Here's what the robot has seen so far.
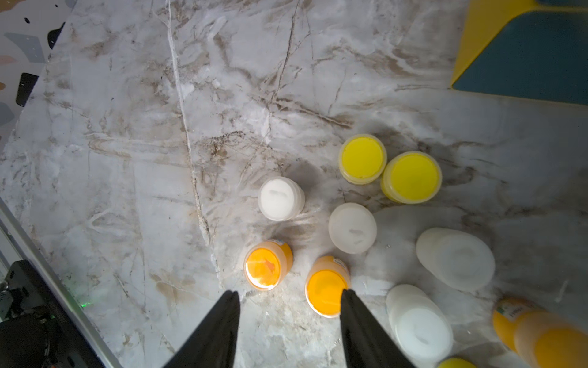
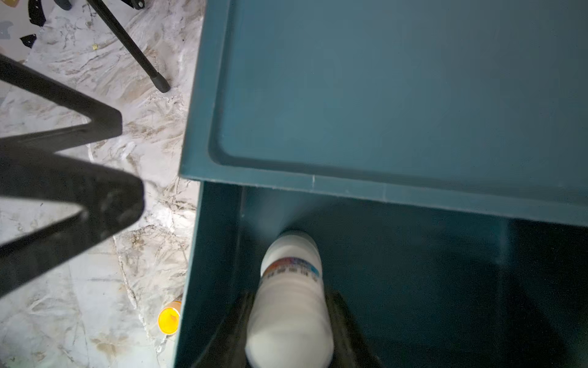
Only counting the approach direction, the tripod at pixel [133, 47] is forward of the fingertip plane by 25.4 cm.
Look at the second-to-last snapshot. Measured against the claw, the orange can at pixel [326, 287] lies right.
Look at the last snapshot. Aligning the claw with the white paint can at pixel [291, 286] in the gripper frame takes 0.0 cm right and 1.8 cm up.
